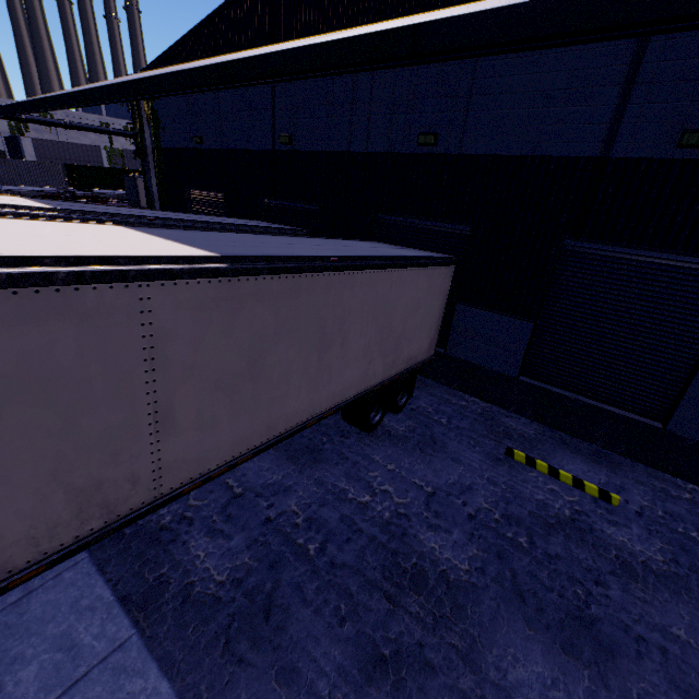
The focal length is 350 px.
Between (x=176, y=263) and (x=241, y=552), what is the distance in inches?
164

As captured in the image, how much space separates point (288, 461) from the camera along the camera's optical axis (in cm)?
698

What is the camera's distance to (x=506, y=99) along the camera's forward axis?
24.3 ft

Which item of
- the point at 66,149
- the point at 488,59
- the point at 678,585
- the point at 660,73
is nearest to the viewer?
the point at 678,585

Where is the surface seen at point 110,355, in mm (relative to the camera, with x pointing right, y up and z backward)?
(-2112, -53, -3094)

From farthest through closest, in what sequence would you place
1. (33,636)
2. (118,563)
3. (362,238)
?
1. (362,238)
2. (118,563)
3. (33,636)

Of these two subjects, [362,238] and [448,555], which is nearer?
[448,555]

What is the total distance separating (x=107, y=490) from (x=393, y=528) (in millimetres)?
4210

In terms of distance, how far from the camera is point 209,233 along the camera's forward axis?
19.5 ft

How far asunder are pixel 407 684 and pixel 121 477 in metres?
3.84

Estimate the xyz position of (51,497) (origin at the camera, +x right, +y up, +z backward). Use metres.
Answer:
(-2.62, -1.30, -3.08)

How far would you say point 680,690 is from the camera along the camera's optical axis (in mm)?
4148

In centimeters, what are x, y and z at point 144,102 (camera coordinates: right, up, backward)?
(-897, 1084, -1531)

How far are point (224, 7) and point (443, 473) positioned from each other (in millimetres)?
15356

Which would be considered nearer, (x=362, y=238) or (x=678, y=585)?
(x=678, y=585)

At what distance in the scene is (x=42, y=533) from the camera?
3.11 meters

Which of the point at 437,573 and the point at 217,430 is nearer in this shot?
the point at 217,430

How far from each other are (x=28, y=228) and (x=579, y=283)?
9.40m

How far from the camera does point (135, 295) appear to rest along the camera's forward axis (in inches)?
122

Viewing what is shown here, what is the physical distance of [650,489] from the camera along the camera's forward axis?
7.54 m

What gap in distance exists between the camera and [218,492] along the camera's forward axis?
6.05 metres

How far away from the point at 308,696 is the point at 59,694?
231 centimetres

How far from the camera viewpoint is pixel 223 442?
451cm
